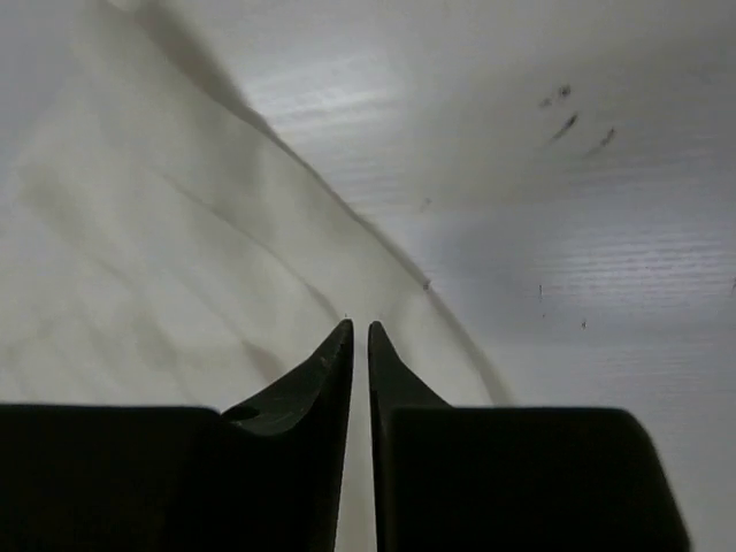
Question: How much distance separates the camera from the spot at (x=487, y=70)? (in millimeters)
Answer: 158 millimeters or so.

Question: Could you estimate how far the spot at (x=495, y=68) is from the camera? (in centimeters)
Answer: Maybe 15.8 centimeters.

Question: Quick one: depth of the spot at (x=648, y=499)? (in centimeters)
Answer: 3.0 centimeters, roughly.

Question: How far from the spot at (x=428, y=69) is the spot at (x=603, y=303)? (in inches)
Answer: Just about 4.6 inches.

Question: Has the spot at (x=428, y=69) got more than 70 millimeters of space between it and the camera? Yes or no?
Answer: Yes.

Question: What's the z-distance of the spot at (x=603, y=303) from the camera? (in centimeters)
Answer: Somewhere near 18.7 centimeters.

